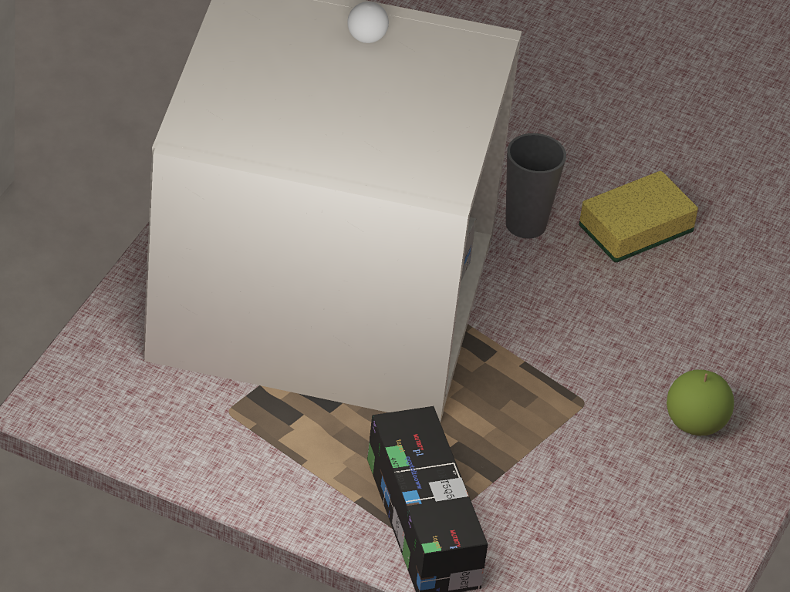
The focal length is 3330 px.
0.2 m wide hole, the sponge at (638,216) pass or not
yes
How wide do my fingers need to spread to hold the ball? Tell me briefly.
About 0.04 m, judging by the image.
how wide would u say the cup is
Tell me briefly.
Around 0.06 m, I'd say.
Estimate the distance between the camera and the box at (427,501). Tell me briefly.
It's 3.31 m away.
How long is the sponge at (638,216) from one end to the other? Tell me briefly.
Maybe 0.12 m.
